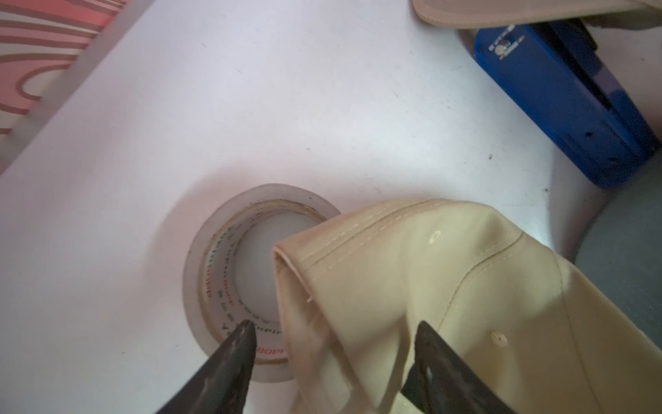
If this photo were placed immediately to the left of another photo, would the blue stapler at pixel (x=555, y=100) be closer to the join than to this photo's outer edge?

yes

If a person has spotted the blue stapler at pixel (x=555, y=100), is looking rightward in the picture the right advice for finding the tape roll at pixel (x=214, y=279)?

no

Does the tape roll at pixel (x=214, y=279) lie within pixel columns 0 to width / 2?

yes

